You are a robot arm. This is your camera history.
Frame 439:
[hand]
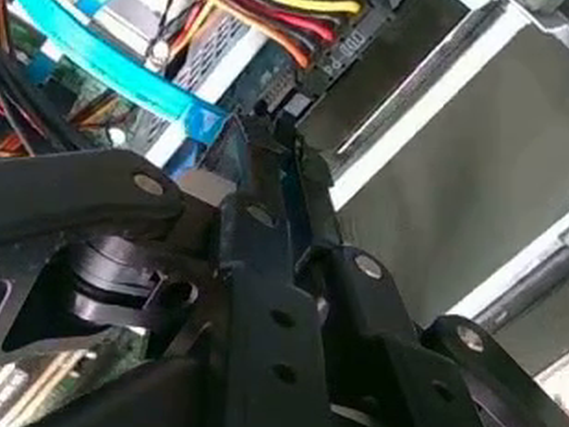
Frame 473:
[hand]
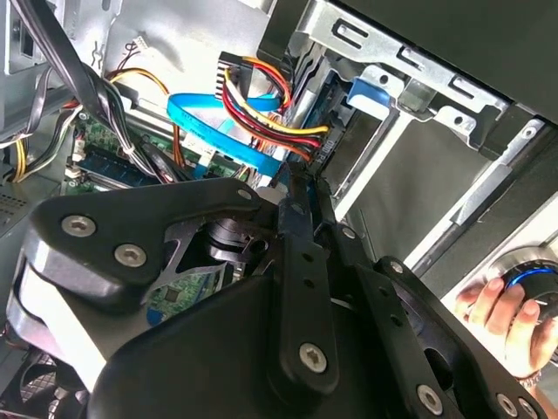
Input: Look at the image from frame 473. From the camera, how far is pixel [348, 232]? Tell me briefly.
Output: The depth is 5.0 in.
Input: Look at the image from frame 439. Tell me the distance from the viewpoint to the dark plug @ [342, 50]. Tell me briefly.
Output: About 5.9 in from the camera.
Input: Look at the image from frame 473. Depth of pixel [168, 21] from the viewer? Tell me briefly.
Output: Roughly 10.3 in.
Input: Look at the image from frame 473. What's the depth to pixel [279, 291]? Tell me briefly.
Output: Its depth is about 3.1 in.
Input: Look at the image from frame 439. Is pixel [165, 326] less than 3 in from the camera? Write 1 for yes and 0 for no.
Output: 0
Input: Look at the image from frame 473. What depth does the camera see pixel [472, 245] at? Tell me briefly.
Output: 6.0 in or so.
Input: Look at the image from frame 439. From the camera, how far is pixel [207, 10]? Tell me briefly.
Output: The depth is 9.2 in.
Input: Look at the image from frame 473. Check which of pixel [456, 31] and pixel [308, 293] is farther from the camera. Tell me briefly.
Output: The farther one is pixel [456, 31].
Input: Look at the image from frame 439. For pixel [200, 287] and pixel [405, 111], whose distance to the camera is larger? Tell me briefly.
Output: Pixel [405, 111], I'd say.
